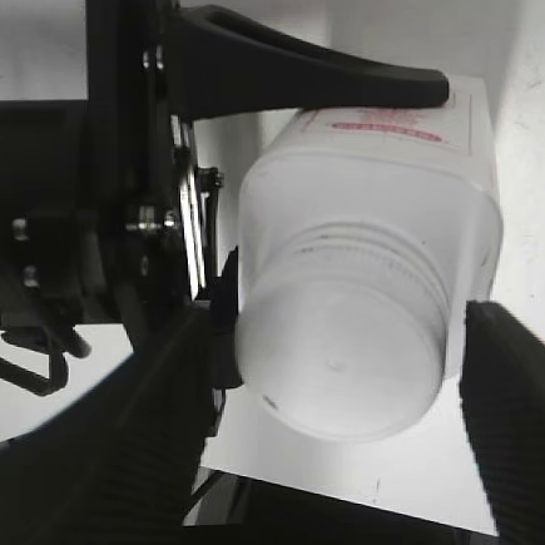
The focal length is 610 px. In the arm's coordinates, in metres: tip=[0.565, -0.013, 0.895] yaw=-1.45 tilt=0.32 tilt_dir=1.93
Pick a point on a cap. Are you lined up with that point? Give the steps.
Cap: at (347, 362)
Spot straight below the gripper: (337, 350)
Gap right in the picture: about 0.003 m
Gap up in the picture: about 0.002 m
Picture right, in the arm's axes = (cos(yaw), sin(yaw)) = (cos(-1.45), sin(-1.45)) = (0.121, -0.993)
Picture up, in the arm's axes = (-sin(yaw), cos(yaw)) = (0.993, 0.121)
Move = gap right * picture right + gap up * picture up = 0.003 * (0.121, -0.993) + 0.002 * (0.993, 0.121) = (0.002, -0.003) m
Target = tip + move = (0.565, -0.013) + (0.002, -0.003) = (0.567, -0.016) m
Length of the move = sqrt(0.002^2 + (-0.003)^2) = 0.004 m
Lined up (within 0.02 m)? 0.004 < 0.02, so yes
